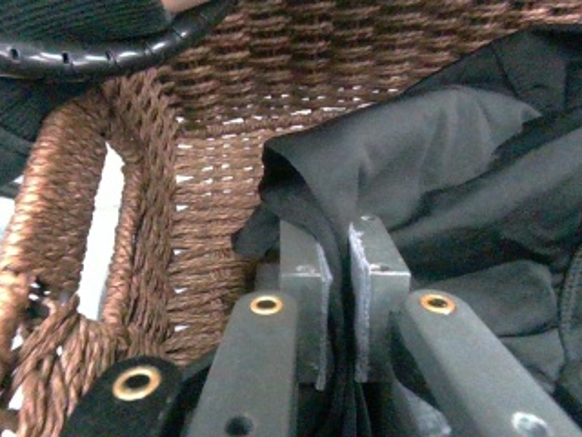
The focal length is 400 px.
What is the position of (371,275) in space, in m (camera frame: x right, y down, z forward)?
(0.015, 0.011, 0.075)

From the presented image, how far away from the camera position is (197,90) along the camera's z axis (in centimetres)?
25.6

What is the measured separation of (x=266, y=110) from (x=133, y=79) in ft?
0.314

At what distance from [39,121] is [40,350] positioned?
0.079 meters

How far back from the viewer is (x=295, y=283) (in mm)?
77

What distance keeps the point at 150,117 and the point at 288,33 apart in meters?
0.095

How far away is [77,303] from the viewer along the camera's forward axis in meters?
0.124

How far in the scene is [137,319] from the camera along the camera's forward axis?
16.5 centimetres

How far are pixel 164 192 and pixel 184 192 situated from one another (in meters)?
0.025

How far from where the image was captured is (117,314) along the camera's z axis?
14.8 centimetres

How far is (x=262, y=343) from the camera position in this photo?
0.197 feet

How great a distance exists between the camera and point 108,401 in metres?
0.054

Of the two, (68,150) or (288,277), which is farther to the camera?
(68,150)

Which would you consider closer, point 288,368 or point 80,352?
point 288,368

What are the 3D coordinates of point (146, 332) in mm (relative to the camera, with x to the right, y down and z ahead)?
(-64, 50, 173)

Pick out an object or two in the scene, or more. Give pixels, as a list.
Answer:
- black garment [506,182]

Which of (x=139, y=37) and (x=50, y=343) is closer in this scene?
(x=50, y=343)

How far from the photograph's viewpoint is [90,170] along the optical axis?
0.490 ft
